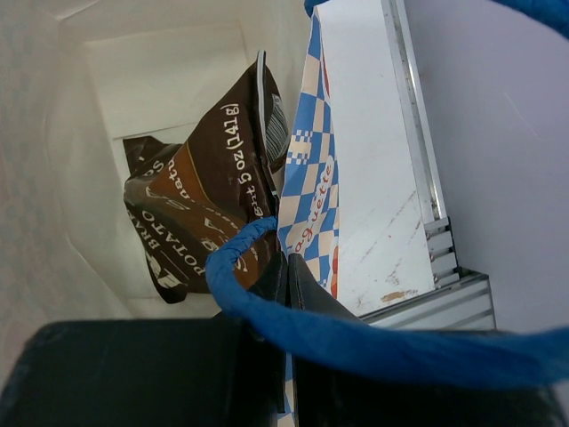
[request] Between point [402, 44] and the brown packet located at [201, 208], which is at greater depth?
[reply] Point [402, 44]
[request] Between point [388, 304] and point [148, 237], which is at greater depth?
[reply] Point [388, 304]
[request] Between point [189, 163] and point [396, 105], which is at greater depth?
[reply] Point [396, 105]
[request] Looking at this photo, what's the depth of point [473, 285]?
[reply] 456 mm
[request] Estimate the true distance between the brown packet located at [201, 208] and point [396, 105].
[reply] 289 mm
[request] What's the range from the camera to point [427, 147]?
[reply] 442 mm
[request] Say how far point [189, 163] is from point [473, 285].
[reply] 404 mm
